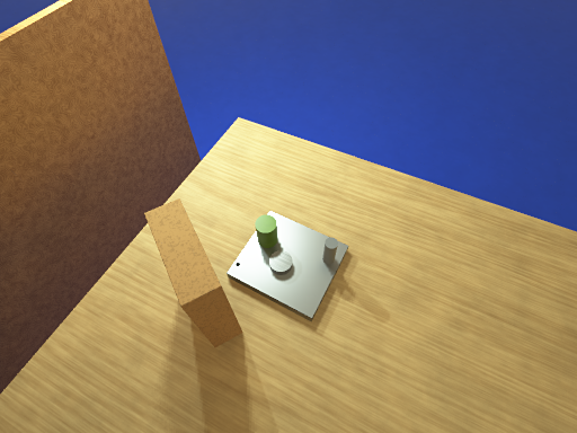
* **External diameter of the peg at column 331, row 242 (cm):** 2.2 cm
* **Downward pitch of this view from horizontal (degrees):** 56 deg
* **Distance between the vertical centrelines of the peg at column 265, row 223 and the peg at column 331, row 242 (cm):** 12.3 cm
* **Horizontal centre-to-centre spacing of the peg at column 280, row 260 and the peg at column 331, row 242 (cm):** 8.9 cm
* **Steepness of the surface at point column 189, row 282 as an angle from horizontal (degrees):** 0 deg
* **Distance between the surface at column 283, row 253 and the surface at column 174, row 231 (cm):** 23.0 cm
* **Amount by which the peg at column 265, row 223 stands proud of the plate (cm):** 5.6 cm
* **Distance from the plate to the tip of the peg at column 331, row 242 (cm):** 6.2 cm
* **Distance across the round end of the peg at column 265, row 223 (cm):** 3.9 cm
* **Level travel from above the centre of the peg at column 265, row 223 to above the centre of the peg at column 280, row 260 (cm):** 6.1 cm
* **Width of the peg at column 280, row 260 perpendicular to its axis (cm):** 4.3 cm
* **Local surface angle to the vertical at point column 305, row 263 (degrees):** 90 deg
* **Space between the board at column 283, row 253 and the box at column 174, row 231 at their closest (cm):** 1.8 cm
